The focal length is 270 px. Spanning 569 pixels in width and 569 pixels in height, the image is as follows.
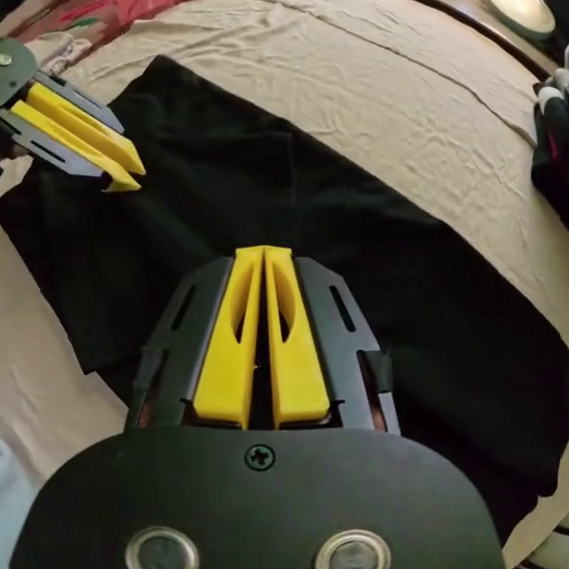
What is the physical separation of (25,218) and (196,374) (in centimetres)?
28.0

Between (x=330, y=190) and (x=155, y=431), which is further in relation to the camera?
(x=330, y=190)

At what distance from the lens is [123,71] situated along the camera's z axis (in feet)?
0.857

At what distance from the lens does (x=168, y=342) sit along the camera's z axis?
0.244 feet

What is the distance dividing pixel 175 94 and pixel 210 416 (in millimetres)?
325

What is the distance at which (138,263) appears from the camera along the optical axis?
19.1 centimetres

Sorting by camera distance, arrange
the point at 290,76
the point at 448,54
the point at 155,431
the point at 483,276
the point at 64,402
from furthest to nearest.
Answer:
the point at 448,54 → the point at 290,76 → the point at 483,276 → the point at 64,402 → the point at 155,431

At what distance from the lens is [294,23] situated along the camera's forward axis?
1.034 ft

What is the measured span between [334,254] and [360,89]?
0.235 m

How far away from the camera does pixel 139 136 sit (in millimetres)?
226

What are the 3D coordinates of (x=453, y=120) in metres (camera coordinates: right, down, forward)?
(0.235, -0.209, 0.279)

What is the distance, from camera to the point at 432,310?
20.5 cm

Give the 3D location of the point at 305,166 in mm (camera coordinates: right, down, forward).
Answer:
(21, -107, 230)

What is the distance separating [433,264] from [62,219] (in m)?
0.339

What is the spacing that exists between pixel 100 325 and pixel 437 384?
266 millimetres

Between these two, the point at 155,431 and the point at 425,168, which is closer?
the point at 155,431

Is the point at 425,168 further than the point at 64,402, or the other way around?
the point at 425,168

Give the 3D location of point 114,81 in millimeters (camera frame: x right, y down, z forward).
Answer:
(-234, -280, 255)

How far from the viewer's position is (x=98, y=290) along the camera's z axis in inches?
7.09

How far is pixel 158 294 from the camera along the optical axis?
0.186m

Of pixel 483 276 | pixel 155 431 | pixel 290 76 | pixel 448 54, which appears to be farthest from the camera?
pixel 448 54

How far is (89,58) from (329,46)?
407 millimetres

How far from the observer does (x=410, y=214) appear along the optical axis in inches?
8.64
